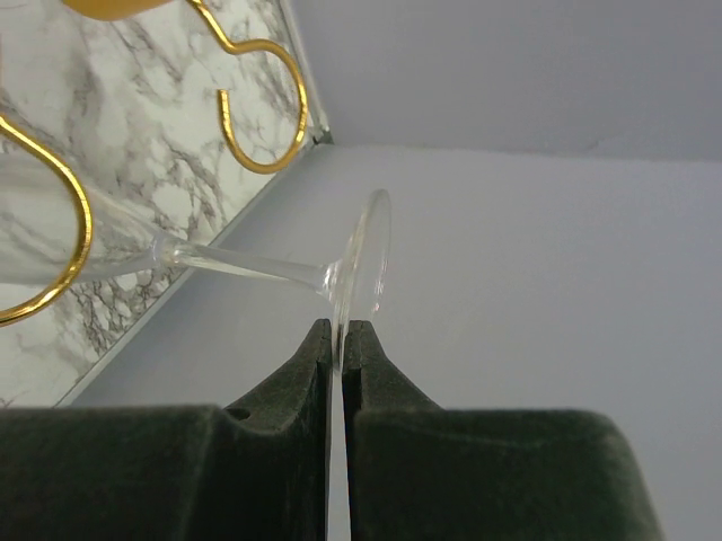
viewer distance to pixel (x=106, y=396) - 0.461 meters
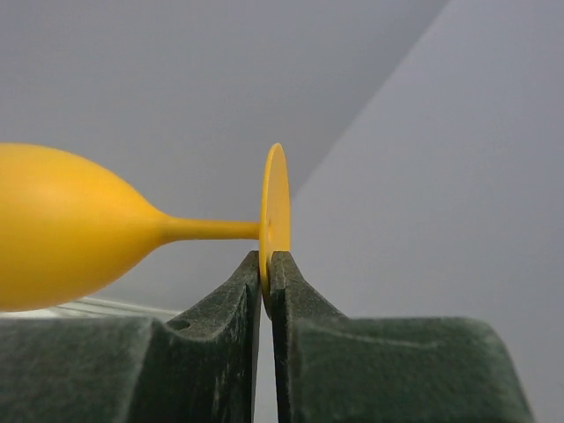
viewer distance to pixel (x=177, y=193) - 0.578 meters
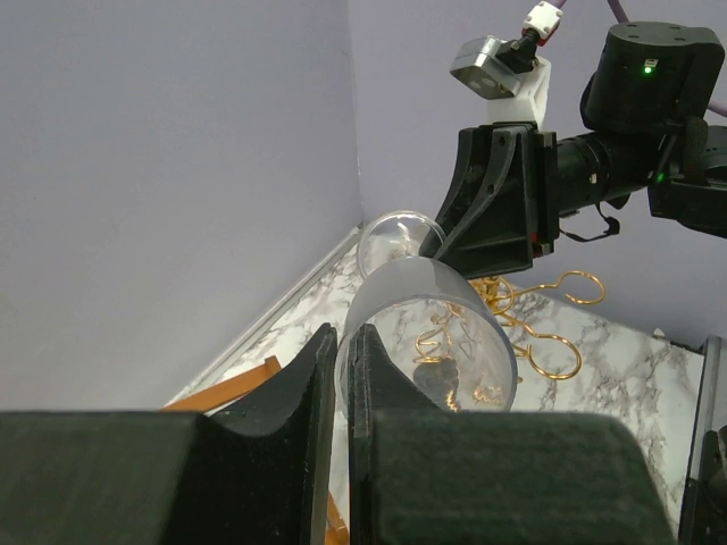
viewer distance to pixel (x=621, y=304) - 0.855 meters
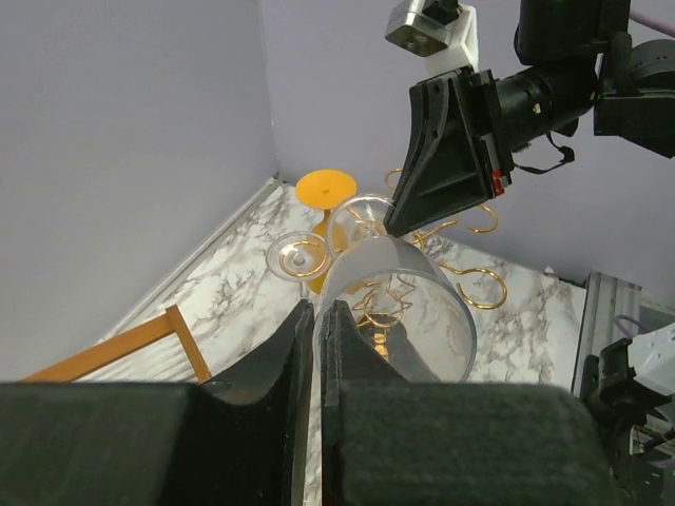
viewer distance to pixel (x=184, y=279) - 0.806 meters
